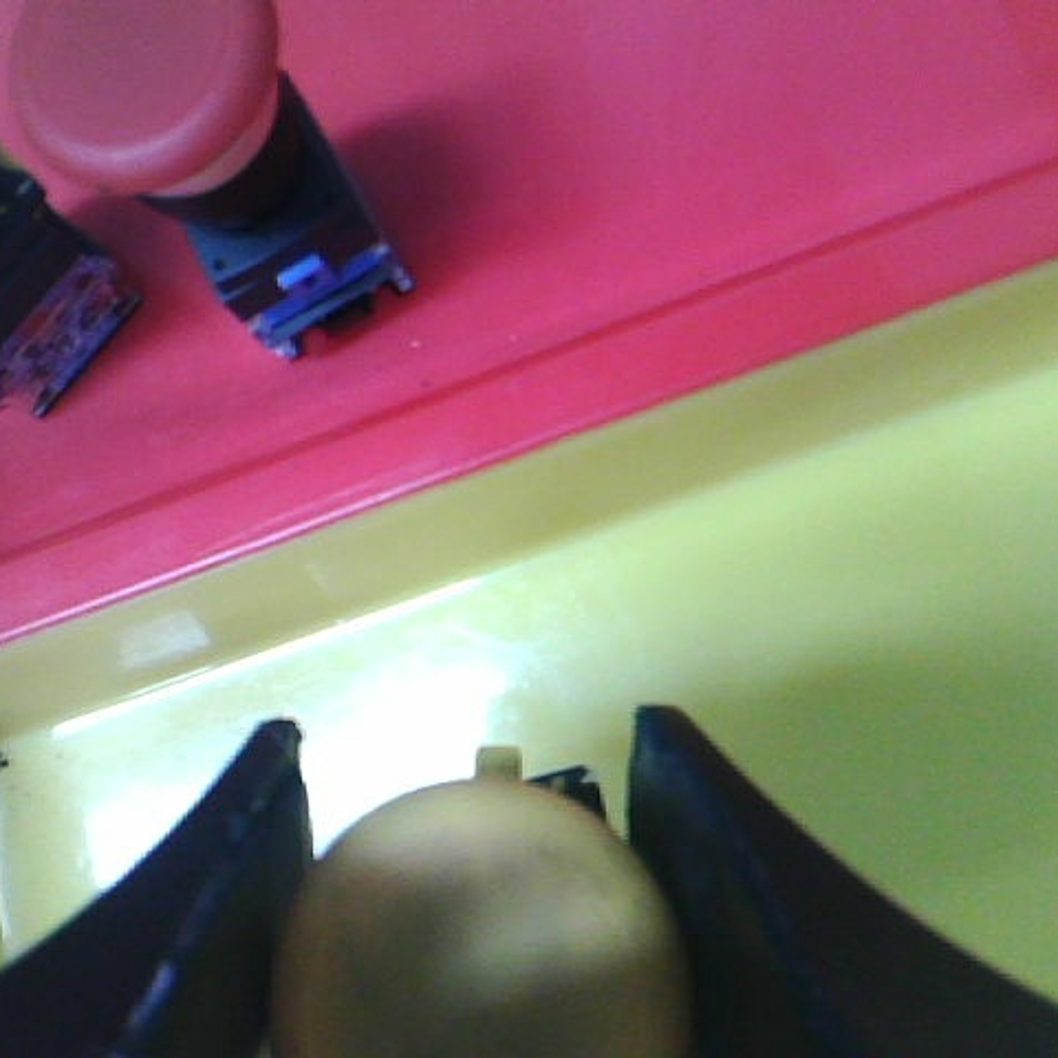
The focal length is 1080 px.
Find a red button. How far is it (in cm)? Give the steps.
Position in the image: (133, 89)
Edge pixels: (14, 96), (270, 96)
Size in pixels = 270 − 14 = 256 px
Actual size ≈ 3.5 cm
Depth = focal length × actual size / size in pixels = 1080 × 3.5 / 256 = 14.8 cm
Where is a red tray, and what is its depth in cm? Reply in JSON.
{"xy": [642, 199], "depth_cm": 21.3}
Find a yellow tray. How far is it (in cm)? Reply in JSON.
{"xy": [882, 552], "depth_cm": 19.7}
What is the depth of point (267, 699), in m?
0.21
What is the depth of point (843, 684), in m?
0.19
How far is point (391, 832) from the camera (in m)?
0.10
